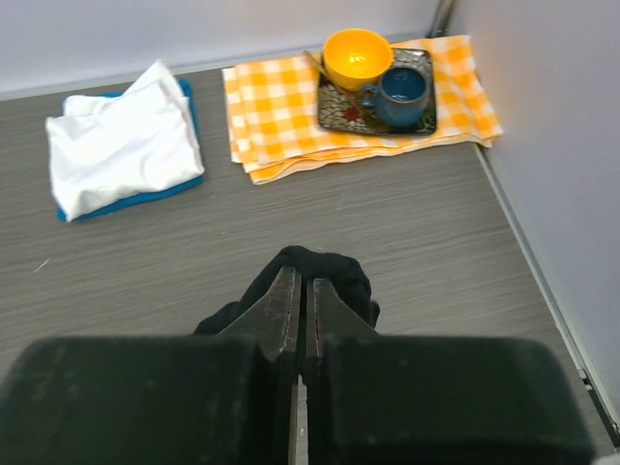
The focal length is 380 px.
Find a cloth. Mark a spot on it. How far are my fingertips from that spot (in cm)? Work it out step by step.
Where the fingertips would meet: pixel (304, 277), depth ≈ 14.9 cm
Cloth: pixel (126, 145), depth ≈ 54.5 cm
Forward = object depth - fingertip depth = 54.5 - 14.9 = 39.6 cm
Right of the fingertips ≈ -26.5 cm
Down from the fingertips ≈ -14.3 cm
Distance = √(forward² + right² + down²) = √(39.6² + (-26.5)² + (-14.3)²) = 49.7 cm
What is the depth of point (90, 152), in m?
0.542
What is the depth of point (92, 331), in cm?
48.7
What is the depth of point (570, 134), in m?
0.484
